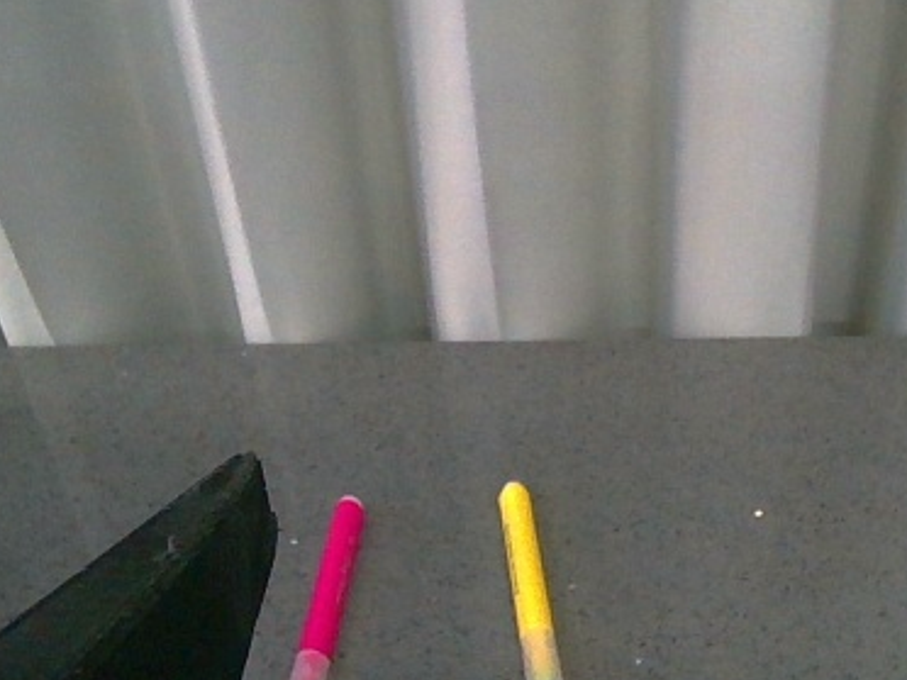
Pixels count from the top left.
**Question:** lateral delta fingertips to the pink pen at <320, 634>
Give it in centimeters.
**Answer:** I'd say 12.2cm to the left.

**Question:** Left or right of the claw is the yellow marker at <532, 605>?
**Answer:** Left, no doubt.

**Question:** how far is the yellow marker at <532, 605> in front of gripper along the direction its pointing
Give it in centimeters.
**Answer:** About 23.2cm, forward only.

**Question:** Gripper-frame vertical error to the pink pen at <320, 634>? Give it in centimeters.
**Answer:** Move the gripper 28.9cm down.

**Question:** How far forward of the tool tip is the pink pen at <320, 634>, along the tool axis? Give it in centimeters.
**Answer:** 21.7cm ahead.

